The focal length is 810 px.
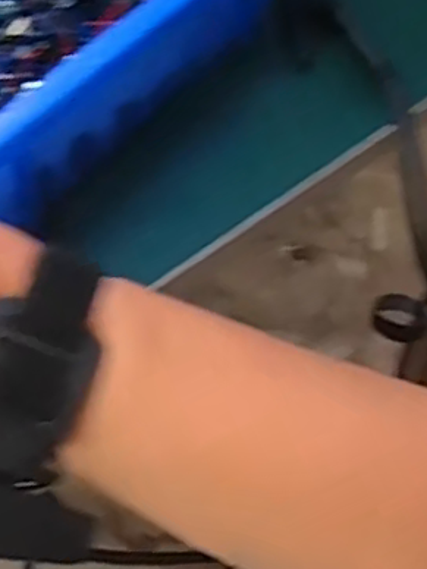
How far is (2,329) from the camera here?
21.8cm

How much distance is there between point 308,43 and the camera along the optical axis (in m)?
0.463

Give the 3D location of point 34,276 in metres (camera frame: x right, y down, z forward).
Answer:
(-0.051, -0.002, 0.228)

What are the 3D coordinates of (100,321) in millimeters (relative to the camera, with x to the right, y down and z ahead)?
(-33, 11, 233)

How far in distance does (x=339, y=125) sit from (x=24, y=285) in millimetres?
261

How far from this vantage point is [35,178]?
1.098 ft

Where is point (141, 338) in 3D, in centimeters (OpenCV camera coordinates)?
(-2.1, 1.6, 23.3)

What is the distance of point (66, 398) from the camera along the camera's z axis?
22.5cm

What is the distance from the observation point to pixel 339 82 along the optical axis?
1.474 ft

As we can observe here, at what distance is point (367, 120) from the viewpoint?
44.1 centimetres

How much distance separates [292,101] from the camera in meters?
0.447

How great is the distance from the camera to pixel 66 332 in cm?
22.6

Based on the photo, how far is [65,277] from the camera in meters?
0.233
